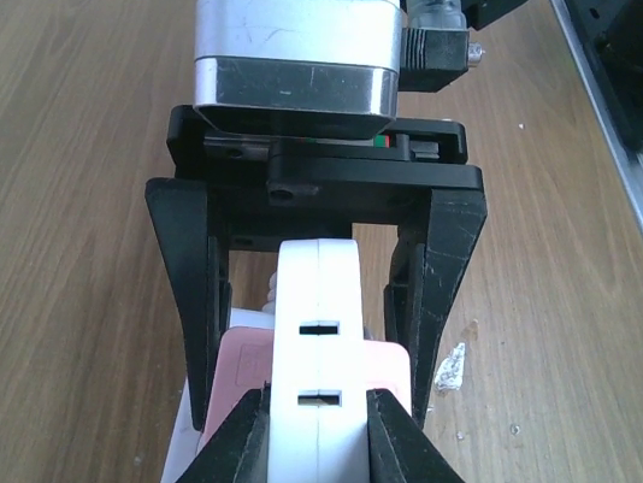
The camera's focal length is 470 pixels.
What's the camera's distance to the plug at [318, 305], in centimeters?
Roughly 8.7 centimeters

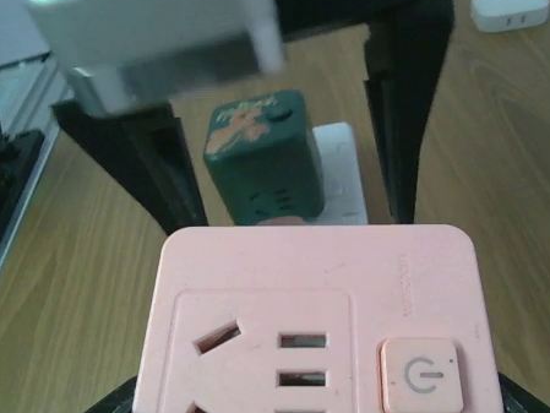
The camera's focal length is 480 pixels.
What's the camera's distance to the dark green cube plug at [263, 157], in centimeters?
Roughly 25.6 centimeters

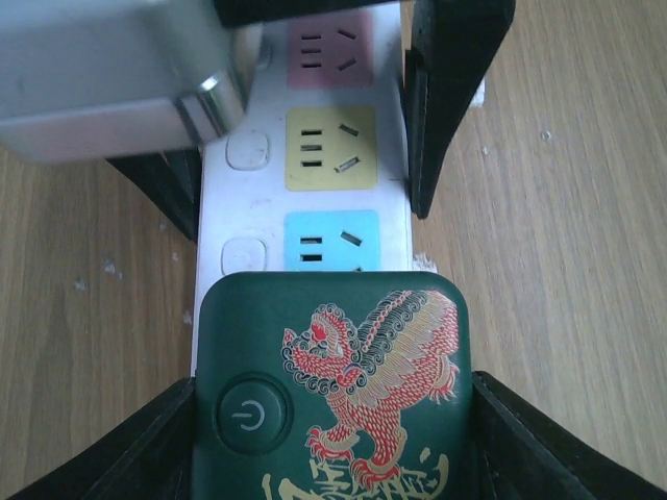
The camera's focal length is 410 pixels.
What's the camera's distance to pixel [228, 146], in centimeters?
Roughly 14.8 centimeters

